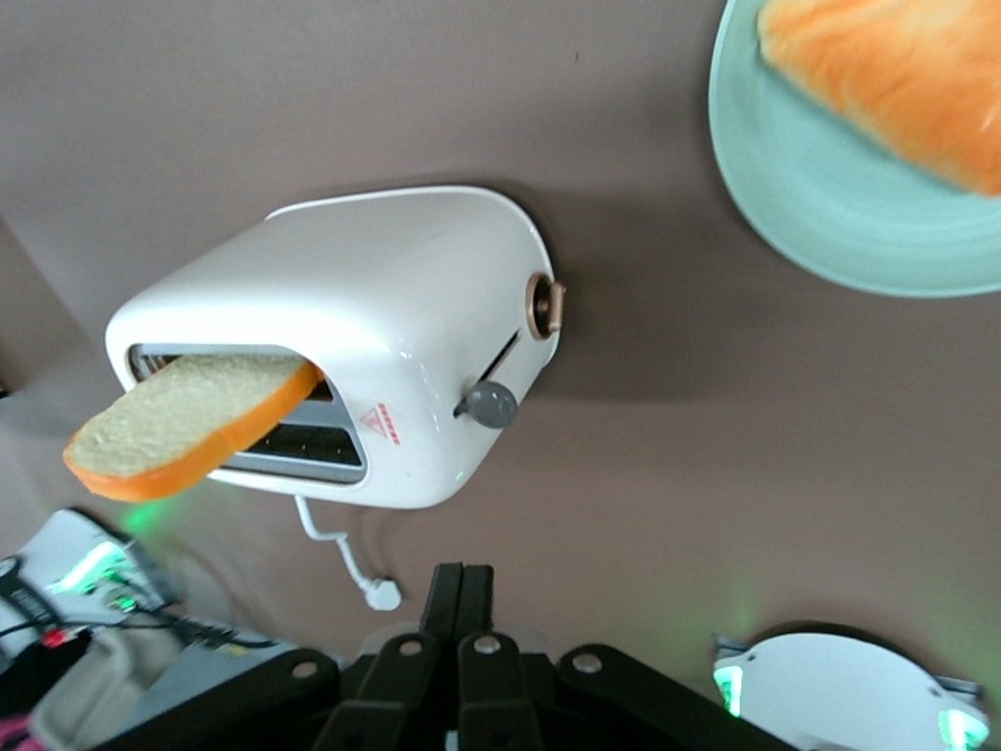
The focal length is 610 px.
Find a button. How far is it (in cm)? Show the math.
Pixel: (490, 407)
Edges: (466, 395), (516, 414)
Size in the image = √((516 - 466)² + (414 - 395)²) = 53 px
True size ≈ 2.4 cm
Distance from the camera = focal length · true size / size in the image = 610 · 2.4 / 53 = 27.6 cm
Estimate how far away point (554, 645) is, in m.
0.637
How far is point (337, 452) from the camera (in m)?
0.335
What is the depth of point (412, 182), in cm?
39.1
